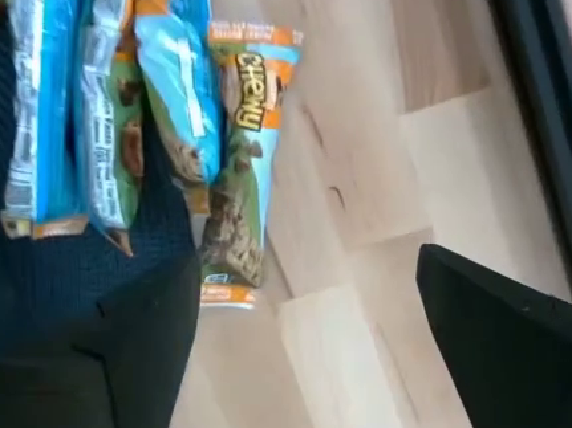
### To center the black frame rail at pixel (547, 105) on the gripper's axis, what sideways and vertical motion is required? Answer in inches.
The gripper should go 4.0 in to the right and 1.1 in up.

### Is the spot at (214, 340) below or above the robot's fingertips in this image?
The spot at (214, 340) appears below the robot's fingertips in the image.

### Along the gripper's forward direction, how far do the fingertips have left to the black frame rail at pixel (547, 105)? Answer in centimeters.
It's 8.7 cm.

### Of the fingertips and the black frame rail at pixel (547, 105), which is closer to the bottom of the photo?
The fingertips are nearer the bottom of the photo than the black frame rail at pixel (547, 105).

